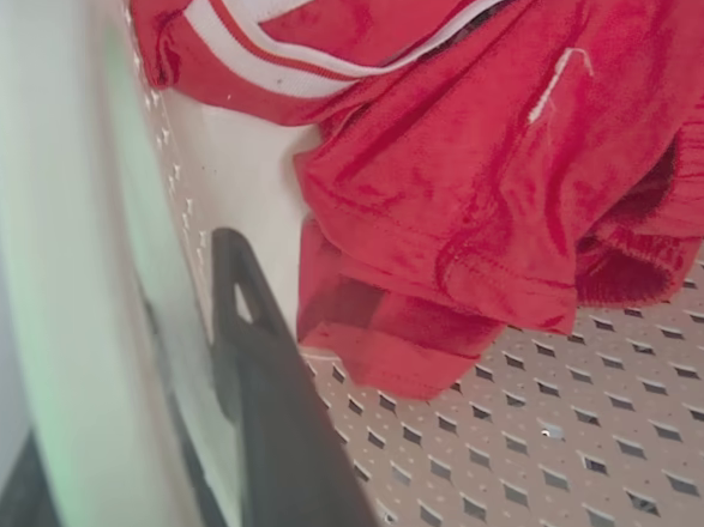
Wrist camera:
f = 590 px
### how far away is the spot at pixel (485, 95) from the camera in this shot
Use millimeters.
About 251 millimeters from the camera.

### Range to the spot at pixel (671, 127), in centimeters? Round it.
That's 24 centimeters.

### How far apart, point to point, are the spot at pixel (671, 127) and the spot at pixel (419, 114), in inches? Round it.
~3 inches

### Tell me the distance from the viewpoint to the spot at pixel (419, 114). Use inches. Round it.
Depth: 10 inches.

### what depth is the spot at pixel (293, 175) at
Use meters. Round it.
Depth: 0.27 meters.

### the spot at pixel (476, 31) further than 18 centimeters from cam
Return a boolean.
true

